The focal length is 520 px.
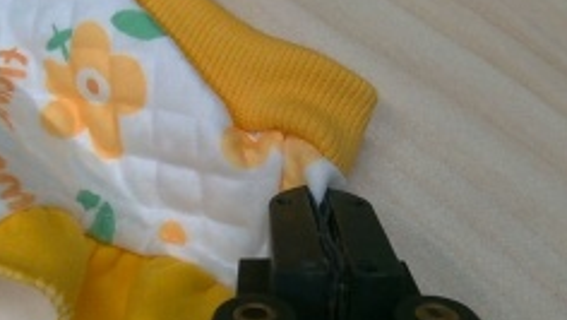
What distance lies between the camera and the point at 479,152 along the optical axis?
5.06 inches

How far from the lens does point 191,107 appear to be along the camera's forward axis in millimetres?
94

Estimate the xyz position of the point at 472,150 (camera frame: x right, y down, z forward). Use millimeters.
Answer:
(46, -2, 129)

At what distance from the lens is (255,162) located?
9.5 cm

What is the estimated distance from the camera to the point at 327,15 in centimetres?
14.2

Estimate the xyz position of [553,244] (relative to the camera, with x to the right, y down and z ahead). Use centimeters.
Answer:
(6.3, 2.0, 12.1)

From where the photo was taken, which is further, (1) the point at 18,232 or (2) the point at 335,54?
(2) the point at 335,54

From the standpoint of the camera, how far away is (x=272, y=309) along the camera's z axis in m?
0.071

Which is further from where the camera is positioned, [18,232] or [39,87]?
[39,87]

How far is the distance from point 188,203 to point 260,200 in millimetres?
13

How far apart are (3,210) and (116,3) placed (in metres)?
0.050

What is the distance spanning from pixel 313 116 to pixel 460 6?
6.9 cm

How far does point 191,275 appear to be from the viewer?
9.3 centimetres

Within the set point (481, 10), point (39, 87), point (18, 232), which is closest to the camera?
point (18, 232)

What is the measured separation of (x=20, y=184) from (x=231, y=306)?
49mm

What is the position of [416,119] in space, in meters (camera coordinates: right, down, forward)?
(0.033, -0.010, 0.132)

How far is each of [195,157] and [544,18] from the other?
0.334 ft

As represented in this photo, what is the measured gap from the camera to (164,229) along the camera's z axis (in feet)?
0.316

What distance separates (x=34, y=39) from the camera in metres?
0.121

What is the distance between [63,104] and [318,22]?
0.068m

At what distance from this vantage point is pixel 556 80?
13.4 centimetres

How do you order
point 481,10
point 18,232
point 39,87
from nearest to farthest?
point 18,232 → point 39,87 → point 481,10

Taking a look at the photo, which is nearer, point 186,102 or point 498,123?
point 186,102
